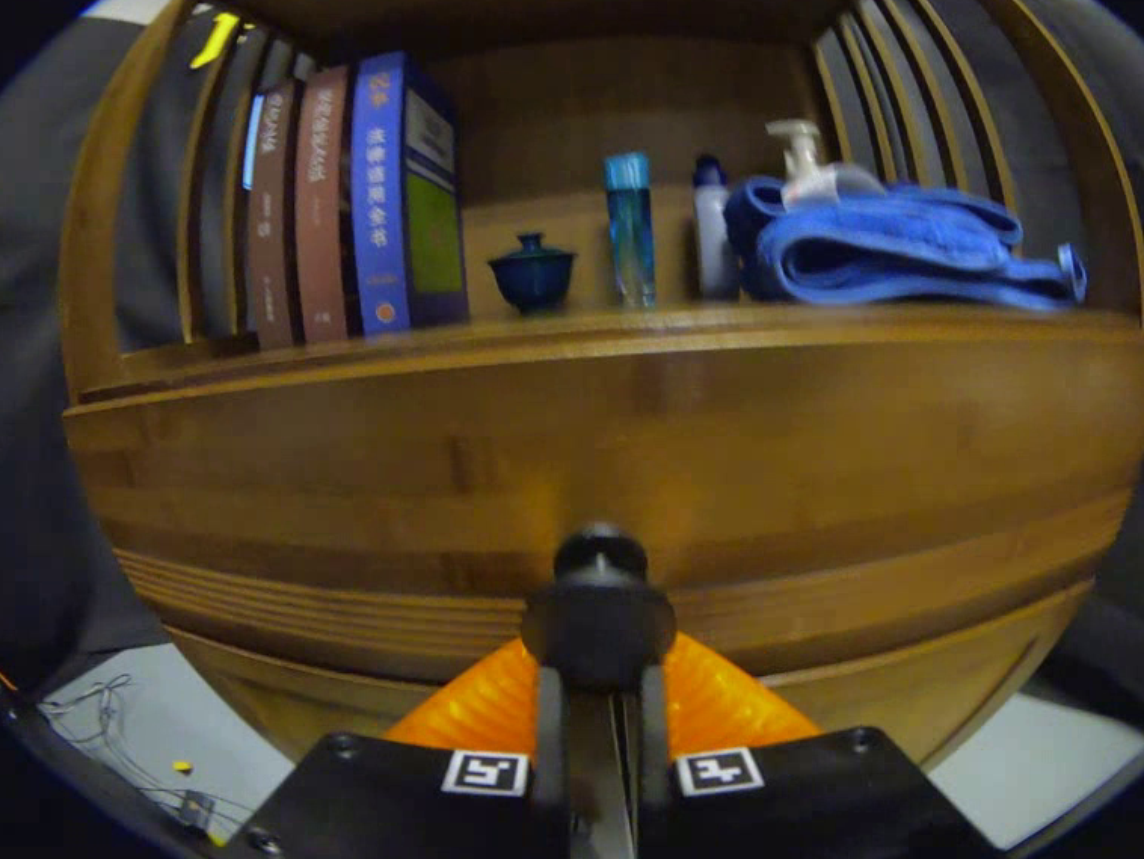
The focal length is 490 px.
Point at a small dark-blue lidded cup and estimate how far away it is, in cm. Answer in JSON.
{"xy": [530, 272], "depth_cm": 36.4}
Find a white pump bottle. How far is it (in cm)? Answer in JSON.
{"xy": [803, 157], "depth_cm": 35.0}
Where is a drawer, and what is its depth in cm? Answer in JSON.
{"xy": [836, 459], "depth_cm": 13.8}
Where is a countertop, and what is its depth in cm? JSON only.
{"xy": [596, 329], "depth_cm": 13.7}
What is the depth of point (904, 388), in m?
0.131
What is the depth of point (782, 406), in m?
0.133
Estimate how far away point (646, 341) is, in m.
0.133
